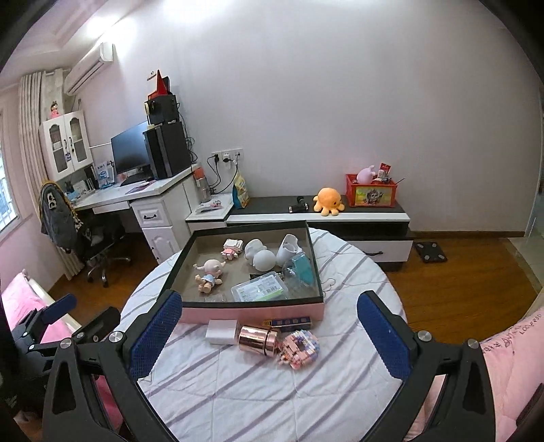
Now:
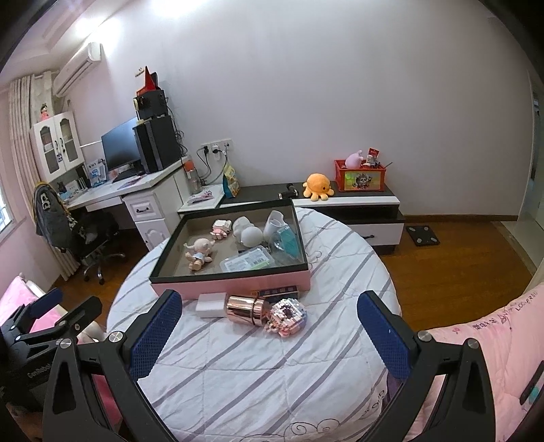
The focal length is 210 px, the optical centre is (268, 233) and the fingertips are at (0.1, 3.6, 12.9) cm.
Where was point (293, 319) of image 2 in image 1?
[306, 352]
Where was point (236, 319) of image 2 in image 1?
[247, 349]
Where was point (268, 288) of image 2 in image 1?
[281, 318]
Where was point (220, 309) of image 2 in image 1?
[231, 337]
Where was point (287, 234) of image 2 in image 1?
[302, 262]
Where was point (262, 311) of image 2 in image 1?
[275, 343]
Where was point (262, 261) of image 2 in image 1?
[275, 290]
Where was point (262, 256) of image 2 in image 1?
[276, 284]
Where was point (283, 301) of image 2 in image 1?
[296, 333]
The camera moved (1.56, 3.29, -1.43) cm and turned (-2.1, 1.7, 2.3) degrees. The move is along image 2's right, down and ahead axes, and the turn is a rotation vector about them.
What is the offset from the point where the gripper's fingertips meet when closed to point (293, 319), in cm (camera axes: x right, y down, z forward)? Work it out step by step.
Same point in image 1: (306, 352)
Lens distortion: too large to triangulate
Depth by eye ≈ 27.0 cm
Right of the camera ≈ 3.5 cm
Down from the camera ≈ 11.9 cm
Offset = (right, down, depth) - fingertips = (3.5, 11.9, 27.0) - (0.1, 3.6, 12.9) = (3.4, 8.3, 14.1) cm
If I closed now, would that point be between the fingertips? no
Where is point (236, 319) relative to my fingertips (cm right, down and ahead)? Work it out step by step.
Same point in image 1: (247, 349)
Lens distortion: too large to triangulate
Depth by eye ≈ 28.6 cm
Right of the camera ≈ -4.6 cm
Down from the camera ≈ 12.5 cm
Offset = (right, down, depth) - fingertips = (-4.6, 12.5, 28.6) - (0.1, 3.6, 12.9) = (-4.7, 8.9, 15.7) cm
If I closed now, would that point be between the fingertips? no
